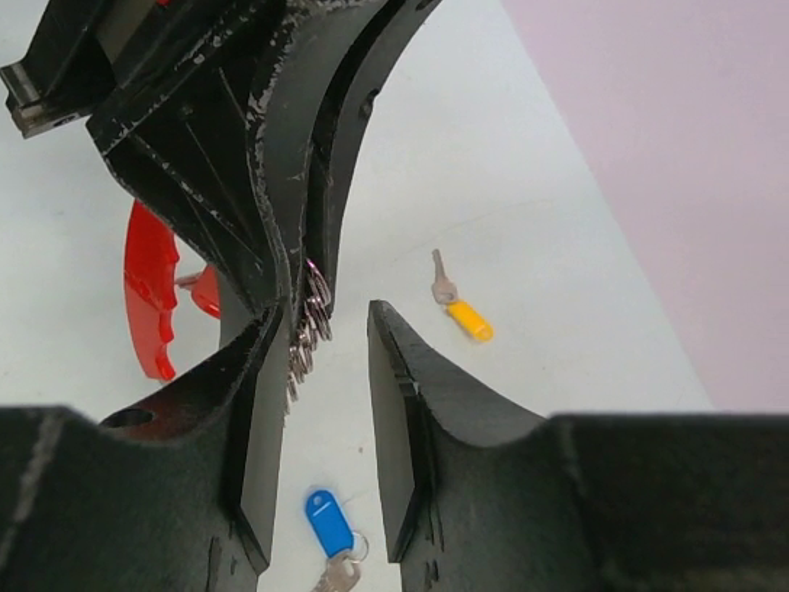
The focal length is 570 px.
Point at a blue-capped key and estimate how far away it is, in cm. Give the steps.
Position in the image: (322, 511)
Opposite edges: (314, 492), (343, 551)
Size in pixels = sqrt((343 - 314)^2 + (551 - 492)^2) = 66 px
Actual size ≈ 4.2 cm
Depth = focal length * actual size / size in pixels = 570 * 4.2 / 66 = 36.3 cm
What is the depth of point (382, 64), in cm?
13.1
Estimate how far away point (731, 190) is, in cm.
57.7
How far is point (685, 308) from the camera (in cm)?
63.6
